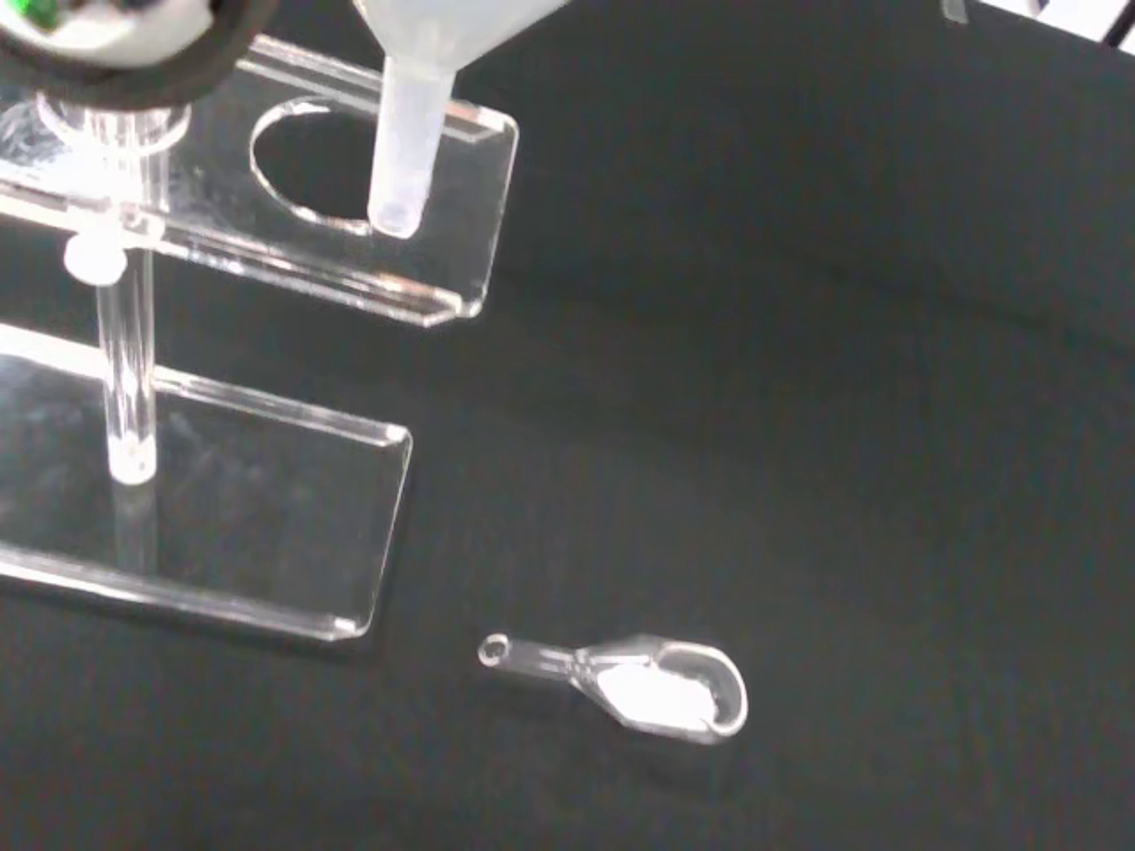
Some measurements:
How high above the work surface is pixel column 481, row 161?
187 mm.
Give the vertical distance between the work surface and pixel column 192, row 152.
187 mm.
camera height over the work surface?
388 mm.
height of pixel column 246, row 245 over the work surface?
177 mm.
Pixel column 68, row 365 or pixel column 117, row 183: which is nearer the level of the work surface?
Pixel column 68, row 365.
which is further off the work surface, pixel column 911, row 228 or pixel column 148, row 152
Pixel column 148, row 152.
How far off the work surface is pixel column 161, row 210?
179 mm.
